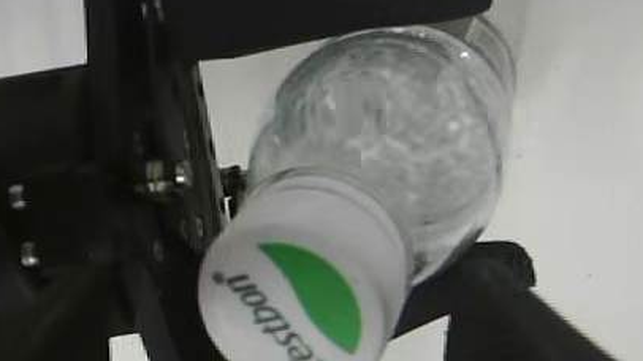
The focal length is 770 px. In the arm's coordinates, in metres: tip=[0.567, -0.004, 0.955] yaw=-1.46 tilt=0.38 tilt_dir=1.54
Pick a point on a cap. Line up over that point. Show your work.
Cap: at (301, 301)
Going straight down, the gripper lands at: (281, 319)
Gap right in the image ≈ 0.004 m
Gap up in the image ≈ 0.006 m
Image right, in the arm's axes = (cos(yaw), sin(yaw)) = (cos(-1.46), sin(-1.46)) = (0.111, -0.994)
Image up, in the arm's axes = (-sin(yaw), cos(yaw)) = (0.994, 0.111)
Move = gap right × image right + gap up × image up = 0.004 × (0.111, -0.994) + 0.006 × (0.994, 0.111) = (0.006, -0.003) m
Target = tip + move = (0.567, -0.004) + (0.006, -0.003) = (0.573, -0.007) m
Length of the move = √(0.006² + (-0.003)²) = 0.007 m
Already lined up (within 0.02 m)? 0.007 < 0.02, so yes
